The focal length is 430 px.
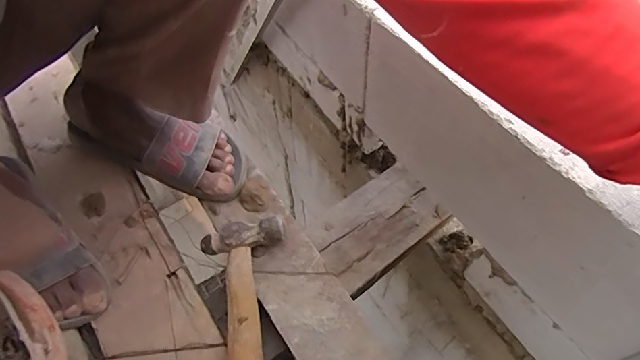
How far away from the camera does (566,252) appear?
42.4 cm

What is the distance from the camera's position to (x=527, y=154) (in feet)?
1.320

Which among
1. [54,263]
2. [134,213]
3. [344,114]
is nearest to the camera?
[54,263]

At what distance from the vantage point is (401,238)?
0.627 m

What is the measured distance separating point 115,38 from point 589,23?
42.7 centimetres

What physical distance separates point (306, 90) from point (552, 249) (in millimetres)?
538

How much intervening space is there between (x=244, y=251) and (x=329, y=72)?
345mm

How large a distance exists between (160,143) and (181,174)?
0.050 meters

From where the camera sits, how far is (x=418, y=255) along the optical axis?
767mm

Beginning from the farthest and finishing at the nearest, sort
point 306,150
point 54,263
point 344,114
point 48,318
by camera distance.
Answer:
point 306,150 > point 344,114 > point 54,263 > point 48,318

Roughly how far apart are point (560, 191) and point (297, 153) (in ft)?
2.694

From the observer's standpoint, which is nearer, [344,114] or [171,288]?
[171,288]

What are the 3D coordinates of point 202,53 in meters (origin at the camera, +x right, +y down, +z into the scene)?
(-0.125, -0.135, 0.456)

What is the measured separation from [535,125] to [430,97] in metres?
0.216

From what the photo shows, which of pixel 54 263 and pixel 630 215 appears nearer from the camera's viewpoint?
pixel 630 215

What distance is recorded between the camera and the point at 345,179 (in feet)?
2.952

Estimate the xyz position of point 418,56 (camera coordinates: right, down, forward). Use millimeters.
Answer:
(108, -137, 474)

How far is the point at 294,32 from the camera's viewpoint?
0.764 metres

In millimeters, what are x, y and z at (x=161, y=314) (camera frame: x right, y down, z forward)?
(-187, 159, 506)

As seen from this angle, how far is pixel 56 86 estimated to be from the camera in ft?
2.326

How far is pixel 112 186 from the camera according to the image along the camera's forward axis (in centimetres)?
59.9

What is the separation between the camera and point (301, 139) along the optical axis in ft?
3.486

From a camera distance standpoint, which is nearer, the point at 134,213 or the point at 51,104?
the point at 134,213
